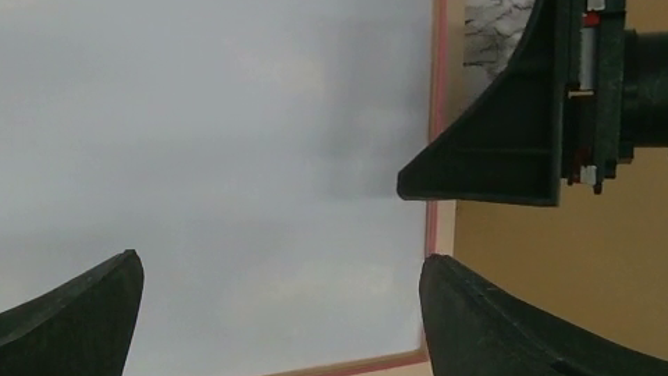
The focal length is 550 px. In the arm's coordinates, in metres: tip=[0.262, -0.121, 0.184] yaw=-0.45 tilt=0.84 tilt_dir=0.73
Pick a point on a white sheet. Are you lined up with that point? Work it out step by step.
White sheet: pixel (138, 96)
Where the gripper would land if lowered vertically: (177, 200)
Error right in the image ~ -0.018 m
Error up in the image ~ 0.057 m
Image right, in the arm's axes = (cos(yaw), sin(yaw)) = (cos(-0.45), sin(-0.45)) = (0.900, -0.435)
Image up, in the arm's axes = (-sin(yaw), cos(yaw)) = (0.435, 0.900)
Move = error right * image right + error up * image up = -0.018 * (0.900, -0.435) + 0.057 * (0.435, 0.900) = (0.009, 0.059) m
Goal = tip + move = (0.262, -0.121) + (0.009, 0.059) = (0.271, -0.062) m
Length of the move = sqrt(0.009**2 + 0.059**2) = 0.060 m
Lined up (within 0.02 m)? 0.060 >= 0.02, so no
